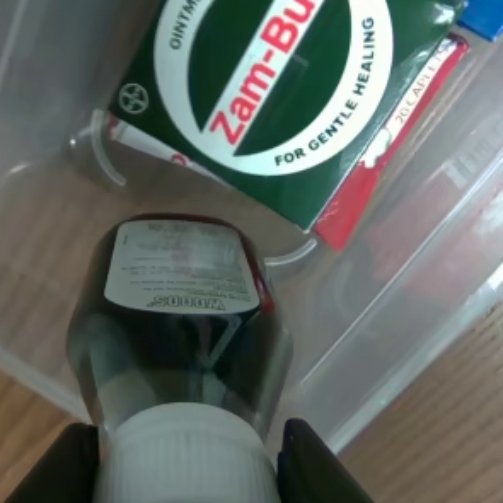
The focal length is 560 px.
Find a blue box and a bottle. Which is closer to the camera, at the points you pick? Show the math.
Blue box: at (493, 7), depth ~ 14.4 cm
Bottle: at (178, 336), depth ~ 11.8 cm
Depths: 11.8 < 14.4
Closer to the camera: bottle
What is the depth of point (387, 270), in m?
0.21
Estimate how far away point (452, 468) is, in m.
0.24
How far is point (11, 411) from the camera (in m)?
0.30
